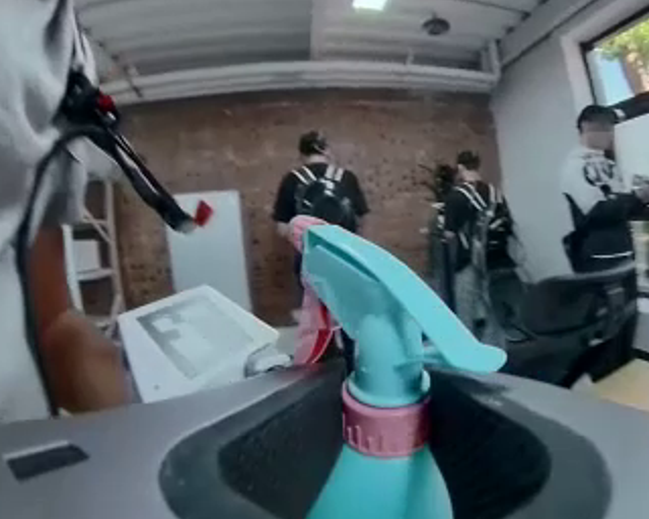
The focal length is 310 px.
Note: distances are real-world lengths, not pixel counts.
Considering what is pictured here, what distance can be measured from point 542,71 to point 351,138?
1.870m

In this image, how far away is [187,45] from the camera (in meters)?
2.078

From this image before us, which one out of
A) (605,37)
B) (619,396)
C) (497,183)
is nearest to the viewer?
(619,396)

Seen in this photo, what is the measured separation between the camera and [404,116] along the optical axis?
9.197 ft

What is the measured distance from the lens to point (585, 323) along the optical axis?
0.574 metres

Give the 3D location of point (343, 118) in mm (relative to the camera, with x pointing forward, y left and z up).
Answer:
(2760, -151, 1352)

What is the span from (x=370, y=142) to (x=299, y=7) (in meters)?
1.383

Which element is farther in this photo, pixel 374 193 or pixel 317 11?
pixel 374 193

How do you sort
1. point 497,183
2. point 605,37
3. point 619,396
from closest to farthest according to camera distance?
point 619,396 < point 605,37 < point 497,183

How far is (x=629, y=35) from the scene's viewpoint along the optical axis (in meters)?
1.168

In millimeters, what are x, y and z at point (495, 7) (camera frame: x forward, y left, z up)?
(1598, -1225, 1911)

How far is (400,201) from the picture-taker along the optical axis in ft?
9.246

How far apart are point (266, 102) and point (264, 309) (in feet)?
6.231

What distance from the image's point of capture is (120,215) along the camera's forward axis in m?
2.659

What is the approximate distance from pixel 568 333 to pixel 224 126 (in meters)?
2.948

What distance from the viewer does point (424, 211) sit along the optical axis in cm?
283.1

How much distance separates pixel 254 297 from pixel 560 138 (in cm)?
295.7

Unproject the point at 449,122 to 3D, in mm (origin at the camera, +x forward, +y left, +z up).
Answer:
(2835, -1289, 1445)

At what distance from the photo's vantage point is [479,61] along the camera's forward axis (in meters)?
2.368

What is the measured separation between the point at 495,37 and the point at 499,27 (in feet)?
0.495

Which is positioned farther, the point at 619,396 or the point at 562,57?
the point at 562,57

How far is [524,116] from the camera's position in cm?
224.8

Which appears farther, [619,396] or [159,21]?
[159,21]
